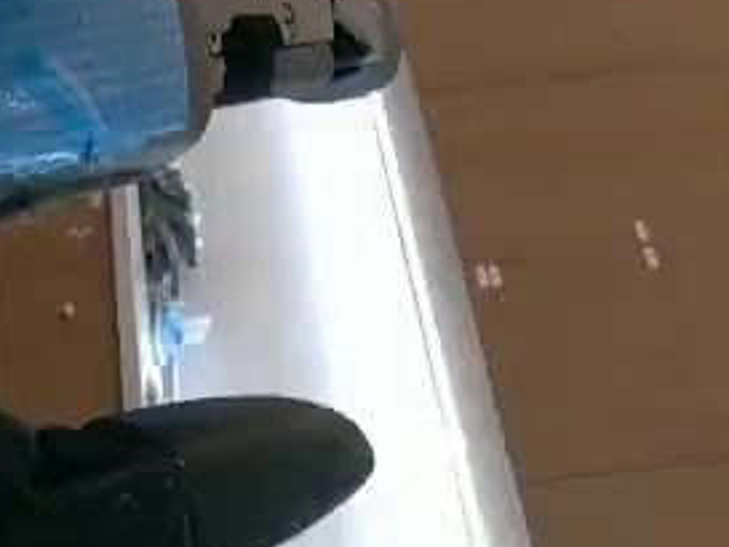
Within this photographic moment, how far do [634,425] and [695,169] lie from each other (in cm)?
61.1

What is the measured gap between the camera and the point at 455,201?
2.163 meters

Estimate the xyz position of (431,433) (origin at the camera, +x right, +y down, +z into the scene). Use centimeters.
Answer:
(14.0, 34.6, 226.5)

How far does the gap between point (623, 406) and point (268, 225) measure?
1.097 metres

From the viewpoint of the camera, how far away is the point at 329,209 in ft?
8.671

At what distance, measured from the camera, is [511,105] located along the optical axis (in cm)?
231.7

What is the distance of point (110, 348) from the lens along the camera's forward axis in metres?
2.032

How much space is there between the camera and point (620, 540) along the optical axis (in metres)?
1.700

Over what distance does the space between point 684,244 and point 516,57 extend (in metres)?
0.598

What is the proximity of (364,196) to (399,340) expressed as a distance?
42.6 centimetres

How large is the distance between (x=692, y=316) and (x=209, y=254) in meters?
1.160

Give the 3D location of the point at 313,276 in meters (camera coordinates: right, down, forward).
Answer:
(-0.126, 0.010, 2.537)

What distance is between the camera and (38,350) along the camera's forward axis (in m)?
2.006

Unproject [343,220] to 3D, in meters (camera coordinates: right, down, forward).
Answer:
(-0.058, -0.127, 2.623)

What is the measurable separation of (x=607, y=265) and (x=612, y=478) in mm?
450

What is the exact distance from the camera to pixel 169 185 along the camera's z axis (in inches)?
102.23

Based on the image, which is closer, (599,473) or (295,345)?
(599,473)

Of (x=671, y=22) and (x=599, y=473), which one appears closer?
(x=599, y=473)

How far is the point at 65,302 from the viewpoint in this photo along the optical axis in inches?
81.84

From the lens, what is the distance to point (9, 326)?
2.028m
